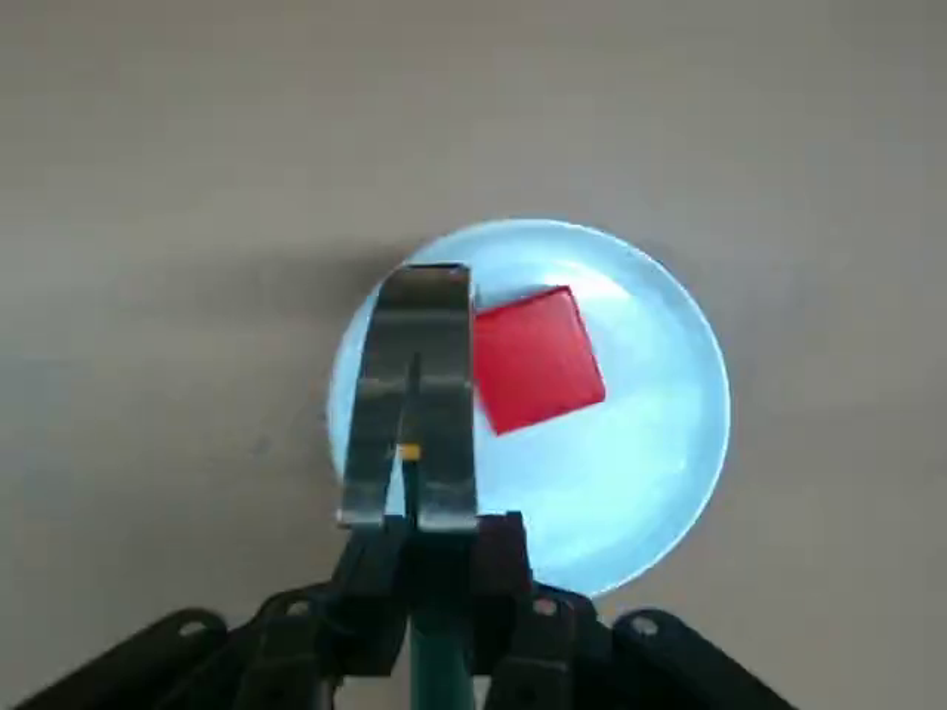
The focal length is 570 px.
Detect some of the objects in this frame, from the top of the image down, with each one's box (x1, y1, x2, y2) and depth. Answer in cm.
light blue plate: [327, 219, 729, 596], 28.0 cm
red block: [474, 287, 605, 433], 22.4 cm

